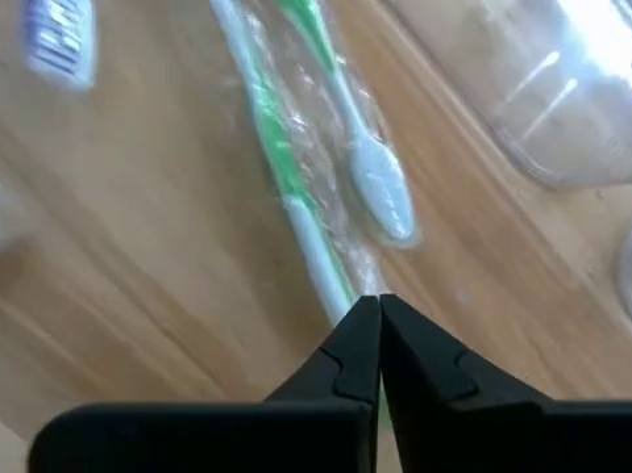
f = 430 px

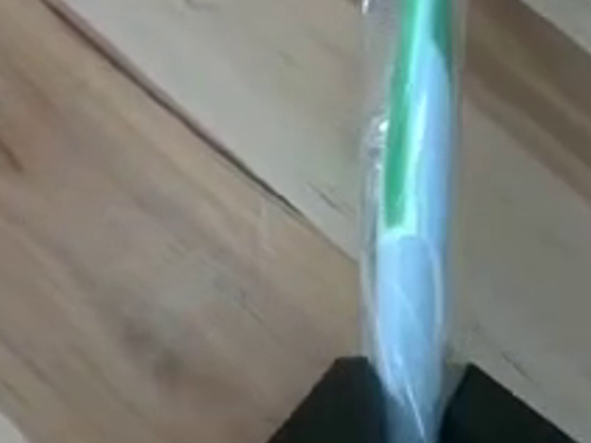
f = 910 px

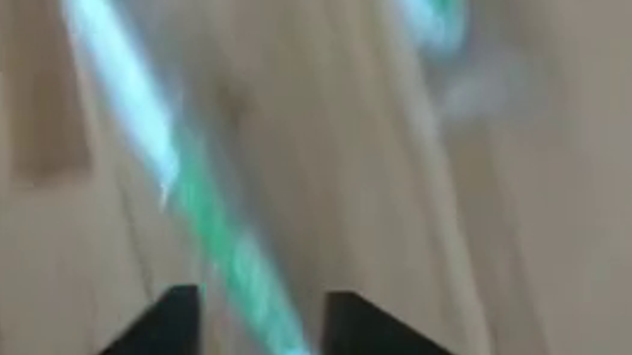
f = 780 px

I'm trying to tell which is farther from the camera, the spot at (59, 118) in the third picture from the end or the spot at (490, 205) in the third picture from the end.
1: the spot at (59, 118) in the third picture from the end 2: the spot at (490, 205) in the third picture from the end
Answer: 2
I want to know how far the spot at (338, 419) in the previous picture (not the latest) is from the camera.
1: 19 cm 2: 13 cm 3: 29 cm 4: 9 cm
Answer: 4
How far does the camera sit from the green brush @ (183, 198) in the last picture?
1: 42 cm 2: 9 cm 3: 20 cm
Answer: 3
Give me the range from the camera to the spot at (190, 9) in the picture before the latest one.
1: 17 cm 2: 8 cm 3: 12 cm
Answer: 3
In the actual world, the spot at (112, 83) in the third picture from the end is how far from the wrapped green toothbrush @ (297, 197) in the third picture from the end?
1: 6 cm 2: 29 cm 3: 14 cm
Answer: 1
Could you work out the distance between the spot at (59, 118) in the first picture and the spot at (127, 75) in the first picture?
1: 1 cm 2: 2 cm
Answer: 2
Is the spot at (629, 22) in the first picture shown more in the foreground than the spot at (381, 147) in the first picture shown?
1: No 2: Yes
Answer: 1
